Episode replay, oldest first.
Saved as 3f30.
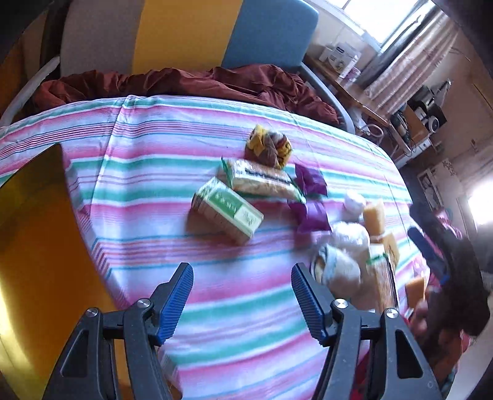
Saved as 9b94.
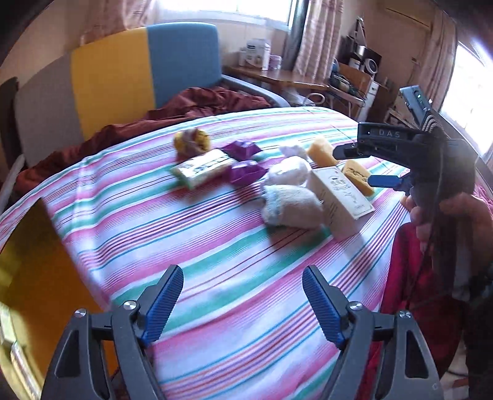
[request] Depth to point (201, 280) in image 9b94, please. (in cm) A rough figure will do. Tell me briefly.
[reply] Looks like 19 cm.
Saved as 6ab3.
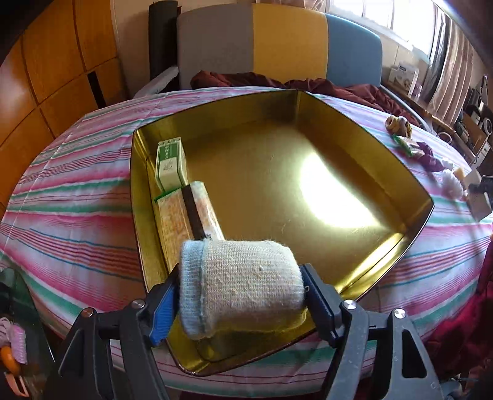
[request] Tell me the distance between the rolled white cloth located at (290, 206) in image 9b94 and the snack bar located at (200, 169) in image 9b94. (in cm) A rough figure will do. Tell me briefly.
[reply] Just about 14 cm.
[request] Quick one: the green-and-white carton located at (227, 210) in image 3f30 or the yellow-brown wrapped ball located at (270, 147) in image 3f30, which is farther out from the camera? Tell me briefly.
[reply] Farther: the yellow-brown wrapped ball
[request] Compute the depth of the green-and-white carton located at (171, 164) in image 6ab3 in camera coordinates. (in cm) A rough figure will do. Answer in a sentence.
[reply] It's roughly 19 cm from the lens.
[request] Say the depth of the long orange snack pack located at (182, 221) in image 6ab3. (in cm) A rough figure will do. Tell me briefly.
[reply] Roughly 16 cm.
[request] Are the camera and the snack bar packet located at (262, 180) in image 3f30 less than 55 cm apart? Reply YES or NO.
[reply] YES.
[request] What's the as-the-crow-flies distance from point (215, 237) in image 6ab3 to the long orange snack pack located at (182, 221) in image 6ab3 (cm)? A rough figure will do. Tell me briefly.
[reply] Around 3 cm.
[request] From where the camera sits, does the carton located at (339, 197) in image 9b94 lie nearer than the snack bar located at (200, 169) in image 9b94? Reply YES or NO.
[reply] YES.
